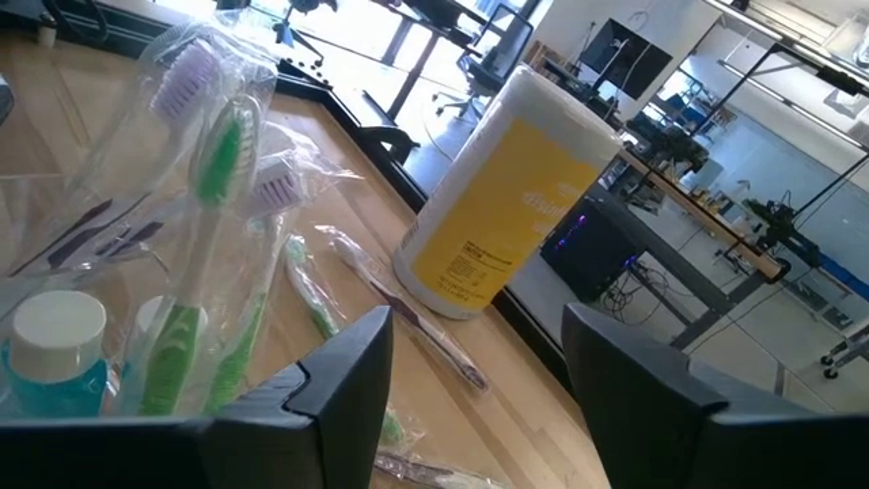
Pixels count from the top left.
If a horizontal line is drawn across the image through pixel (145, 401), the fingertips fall above it.
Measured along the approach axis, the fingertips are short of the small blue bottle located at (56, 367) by 1 centimetre.
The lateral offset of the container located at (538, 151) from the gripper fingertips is 6 centimetres right.
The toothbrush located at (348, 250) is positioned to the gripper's left.
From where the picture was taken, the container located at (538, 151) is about 33 centimetres away.
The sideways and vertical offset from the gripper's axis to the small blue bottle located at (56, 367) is 12 centimetres left and 2 centimetres down.
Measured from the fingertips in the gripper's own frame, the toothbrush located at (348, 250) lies 10 centimetres left, 9 centimetres down and 28 centimetres forward.
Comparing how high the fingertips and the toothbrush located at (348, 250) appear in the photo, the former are lower.
